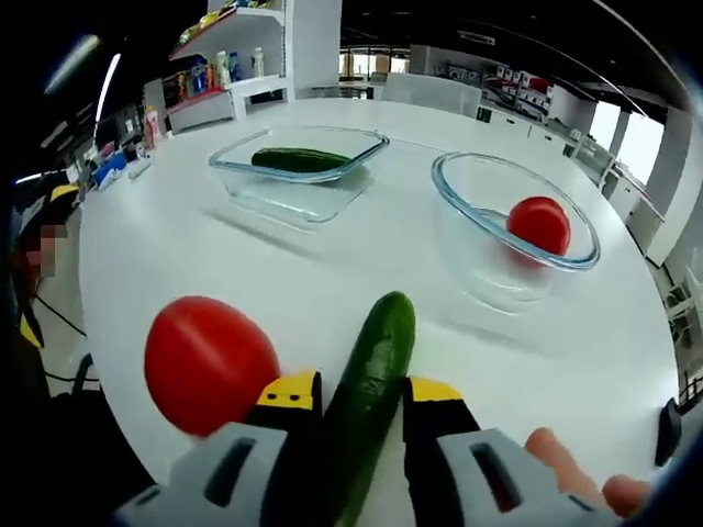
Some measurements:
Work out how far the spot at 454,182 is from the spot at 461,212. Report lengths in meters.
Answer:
0.090 metres.
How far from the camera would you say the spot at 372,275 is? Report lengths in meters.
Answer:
0.176 metres.
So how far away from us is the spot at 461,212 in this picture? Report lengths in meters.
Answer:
0.133 metres.
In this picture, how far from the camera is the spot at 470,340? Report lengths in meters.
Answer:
0.139 metres.
